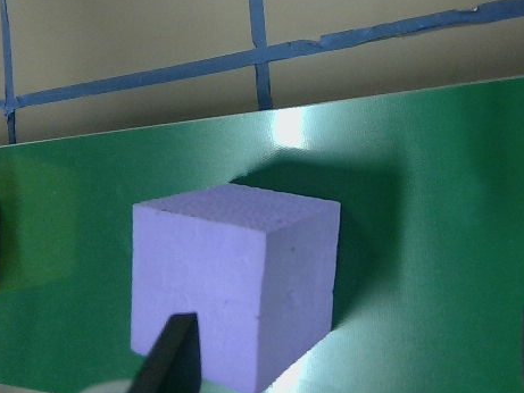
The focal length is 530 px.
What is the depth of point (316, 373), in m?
0.235
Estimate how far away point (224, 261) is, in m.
0.192
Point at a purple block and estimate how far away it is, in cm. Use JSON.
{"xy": [236, 284], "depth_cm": 19.0}
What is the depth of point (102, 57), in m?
0.390
